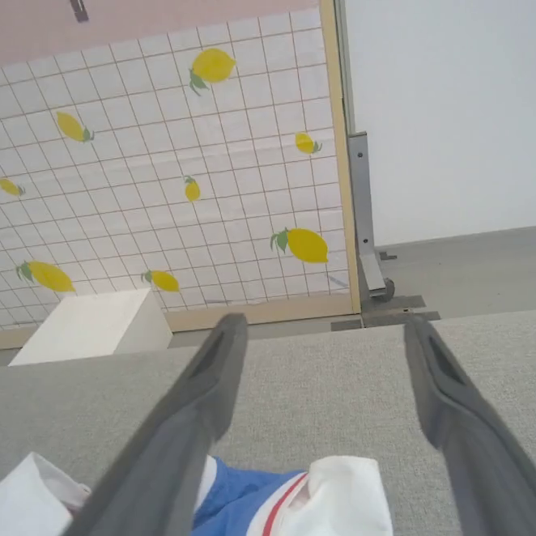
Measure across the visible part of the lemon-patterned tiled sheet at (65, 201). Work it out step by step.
Actual size ≈ 48.7 cm
Opposite edges: (50, 56), (75, 292)
Apparent size = √((75 - 50)² + (292 - 56)²) = 237 px
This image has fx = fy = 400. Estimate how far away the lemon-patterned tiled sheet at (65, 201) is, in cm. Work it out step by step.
Depth = focal length × actual size / apparent size = 400 × 48.7 / 237 = 82.2 cm
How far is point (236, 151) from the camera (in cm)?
73.3
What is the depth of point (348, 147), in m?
0.87
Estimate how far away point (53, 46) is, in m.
0.63
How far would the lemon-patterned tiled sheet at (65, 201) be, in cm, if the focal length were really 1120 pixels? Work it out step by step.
Depth = focal length × actual size / apparent size = 1120 × 48.7 / 237 = 230.1 cm
